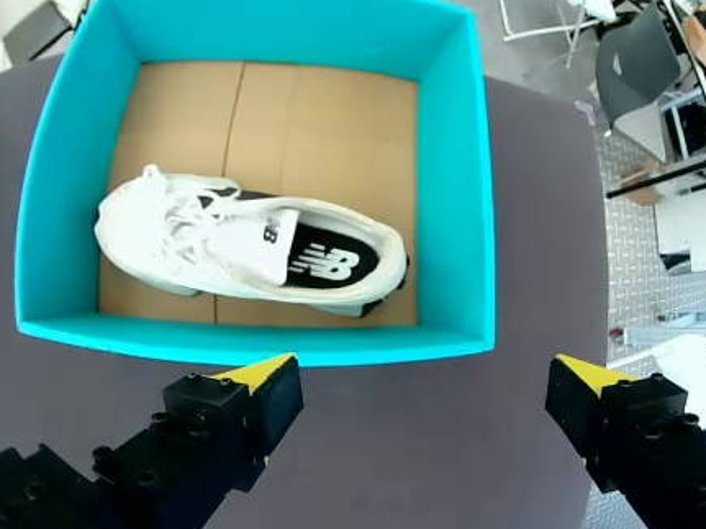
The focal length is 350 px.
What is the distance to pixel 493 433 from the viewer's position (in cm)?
36.8

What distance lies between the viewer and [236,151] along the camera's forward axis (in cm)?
33.5

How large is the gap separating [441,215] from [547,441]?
0.357m

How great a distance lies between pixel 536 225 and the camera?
403mm

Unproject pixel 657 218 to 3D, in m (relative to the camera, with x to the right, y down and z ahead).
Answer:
(1.754, -0.238, 1.419)

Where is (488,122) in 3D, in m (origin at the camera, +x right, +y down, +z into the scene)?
(0.174, -0.188, 0.401)

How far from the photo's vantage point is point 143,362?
1.015ft

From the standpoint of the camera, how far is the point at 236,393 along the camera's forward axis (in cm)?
7.9

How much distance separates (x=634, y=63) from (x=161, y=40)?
1.246m

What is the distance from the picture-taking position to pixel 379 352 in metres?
0.214

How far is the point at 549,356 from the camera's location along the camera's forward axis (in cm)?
38.9

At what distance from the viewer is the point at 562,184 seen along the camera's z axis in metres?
0.416

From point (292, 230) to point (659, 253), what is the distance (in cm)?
218.5

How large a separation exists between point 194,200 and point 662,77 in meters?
1.166

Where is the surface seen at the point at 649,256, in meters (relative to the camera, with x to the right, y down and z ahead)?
(1.652, -0.011, 1.420)

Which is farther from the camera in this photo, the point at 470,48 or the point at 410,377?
the point at 410,377

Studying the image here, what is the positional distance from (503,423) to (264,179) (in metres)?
0.397

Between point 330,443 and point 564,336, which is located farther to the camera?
point 564,336

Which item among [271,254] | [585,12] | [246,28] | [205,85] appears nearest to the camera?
[271,254]

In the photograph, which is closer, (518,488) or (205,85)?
(205,85)

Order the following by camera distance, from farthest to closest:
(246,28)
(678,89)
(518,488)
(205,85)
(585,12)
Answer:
(678,89), (585,12), (518,488), (205,85), (246,28)

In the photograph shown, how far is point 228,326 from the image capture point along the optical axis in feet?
1.016

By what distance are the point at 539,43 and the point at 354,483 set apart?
204.0cm
